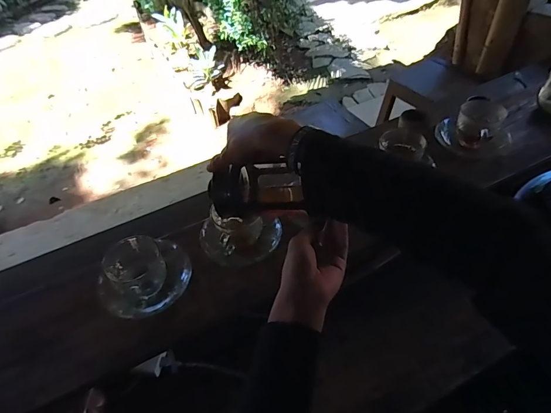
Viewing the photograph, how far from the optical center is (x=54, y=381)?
19.91 inches

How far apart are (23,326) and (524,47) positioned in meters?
1.739

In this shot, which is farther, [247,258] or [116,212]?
[116,212]

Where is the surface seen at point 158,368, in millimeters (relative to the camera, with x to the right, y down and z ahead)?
(-202, 278, 611)

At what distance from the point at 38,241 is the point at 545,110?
2373 mm

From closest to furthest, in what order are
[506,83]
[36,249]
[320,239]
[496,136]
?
[320,239] → [496,136] → [506,83] → [36,249]

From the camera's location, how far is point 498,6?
1391 millimetres

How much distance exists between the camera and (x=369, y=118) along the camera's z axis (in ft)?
9.078

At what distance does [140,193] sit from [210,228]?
185.6cm

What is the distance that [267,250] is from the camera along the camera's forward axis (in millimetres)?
573

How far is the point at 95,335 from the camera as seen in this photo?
579 mm

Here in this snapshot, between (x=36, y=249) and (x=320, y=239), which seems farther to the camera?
(x=36, y=249)

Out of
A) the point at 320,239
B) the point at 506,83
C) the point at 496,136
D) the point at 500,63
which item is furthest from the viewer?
the point at 500,63

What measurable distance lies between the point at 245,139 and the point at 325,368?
407 mm

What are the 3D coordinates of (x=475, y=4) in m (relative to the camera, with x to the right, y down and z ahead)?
(0.827, -0.832, 1.466)

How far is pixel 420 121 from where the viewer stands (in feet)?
3.173

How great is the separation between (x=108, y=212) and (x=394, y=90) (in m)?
1.772

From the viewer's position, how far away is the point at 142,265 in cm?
55.4

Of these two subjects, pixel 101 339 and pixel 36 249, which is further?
pixel 36 249

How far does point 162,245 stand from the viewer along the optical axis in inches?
23.01

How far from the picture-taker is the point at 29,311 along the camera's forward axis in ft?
1.982

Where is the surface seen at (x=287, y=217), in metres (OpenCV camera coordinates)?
(0.021, 0.020, 0.620)

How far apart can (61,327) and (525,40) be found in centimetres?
169.9
